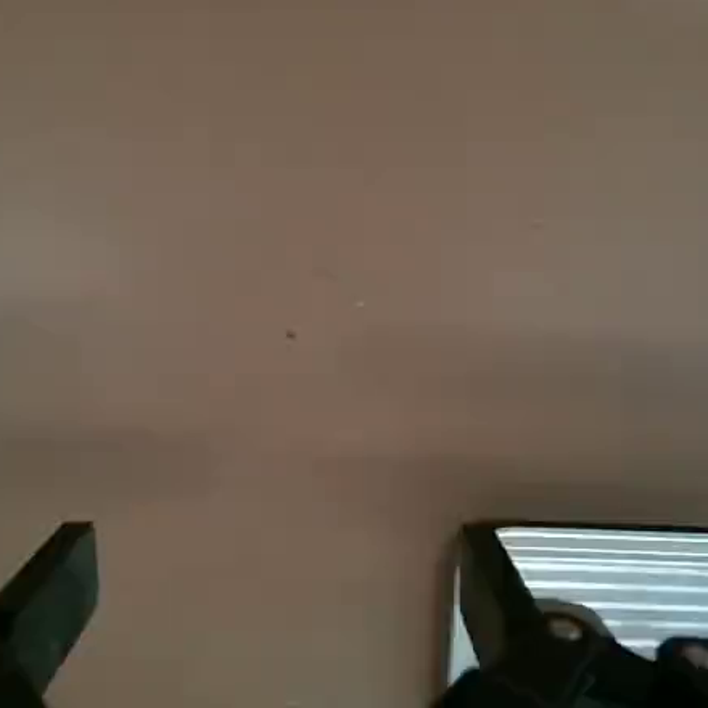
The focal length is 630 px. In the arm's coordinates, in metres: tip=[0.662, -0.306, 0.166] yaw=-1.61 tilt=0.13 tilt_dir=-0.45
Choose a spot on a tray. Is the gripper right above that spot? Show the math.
Tray: pixel (676, 581)
Spot straight below the gripper: (288, 424)
Gap right in the image ≈ 0.205 m
Gap up in the image ≈ -0.085 m
Image right, in the arm's axes = (cos(yaw), sin(yaw)) = (cos(-1.61), sin(-1.61)) = (-0.039, -0.999)
Image up, in the arm's axes = (-sin(yaw), cos(yaw)) = (0.999, -0.039)
Move = gap right × image right + gap up × image up = 0.205 × (-0.039, -0.999) + (-0.085) × (0.999, -0.039) = (-0.093, -0.201) m
Target = tip + move = (0.662, -0.306) + (-0.093, -0.201) = (0.569, -0.507) m
Distance to move = √((-0.093)² + (-0.201)²) = 0.221 m
Lined up (within 0.02 m)? 0.221 ≥ 0.02, so no
